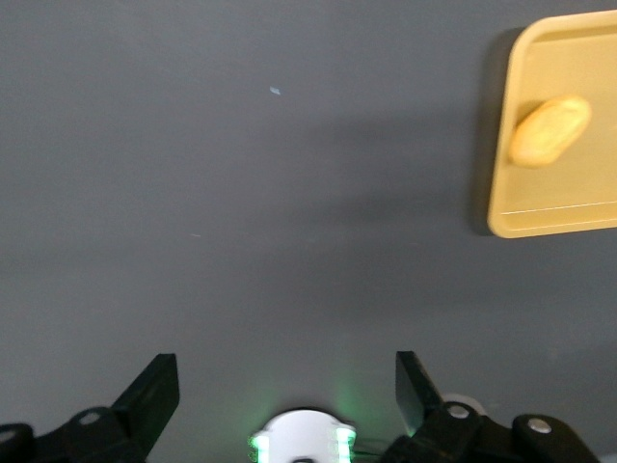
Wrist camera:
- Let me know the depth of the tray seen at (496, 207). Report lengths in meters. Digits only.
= 0.484
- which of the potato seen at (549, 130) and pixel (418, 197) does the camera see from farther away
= pixel (418, 197)
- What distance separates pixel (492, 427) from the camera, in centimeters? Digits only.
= 10.5
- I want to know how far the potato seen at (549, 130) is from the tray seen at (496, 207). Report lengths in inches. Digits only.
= 4.4
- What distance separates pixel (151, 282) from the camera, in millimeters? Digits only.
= 538
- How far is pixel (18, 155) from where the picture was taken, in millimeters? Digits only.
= 449
